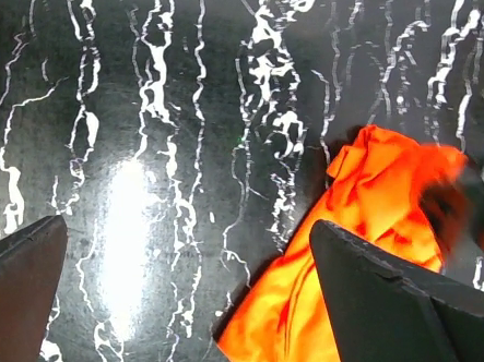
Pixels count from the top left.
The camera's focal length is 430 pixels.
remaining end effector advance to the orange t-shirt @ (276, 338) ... 6 centimeters.
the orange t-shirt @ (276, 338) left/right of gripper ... Right.
